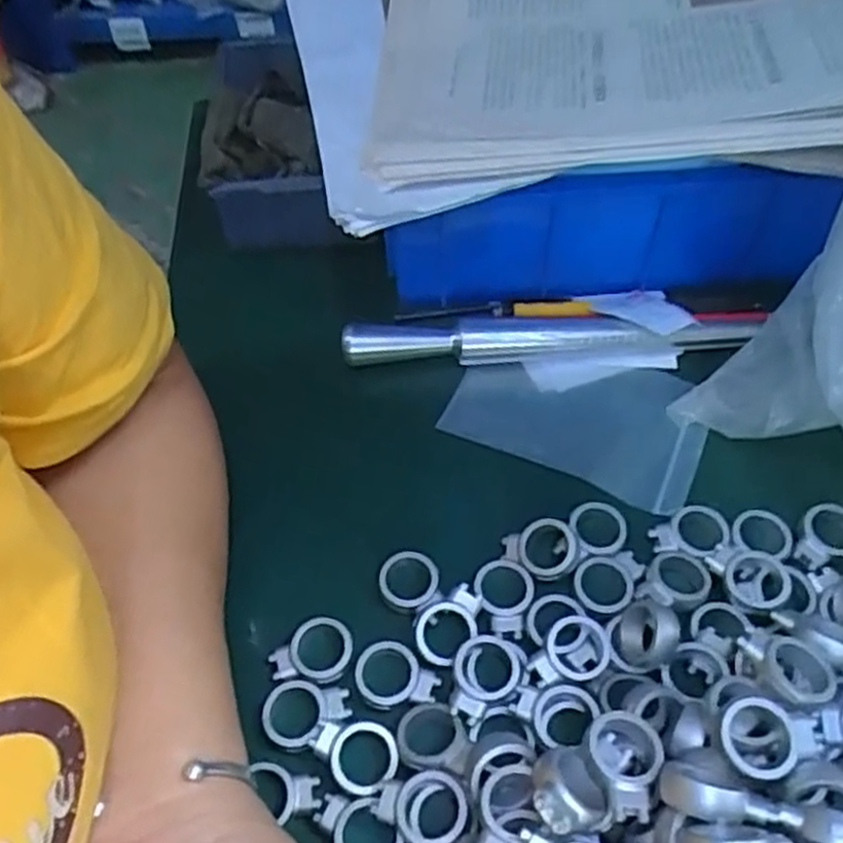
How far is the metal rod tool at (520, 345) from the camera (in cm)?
41.3
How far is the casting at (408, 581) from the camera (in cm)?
34.0
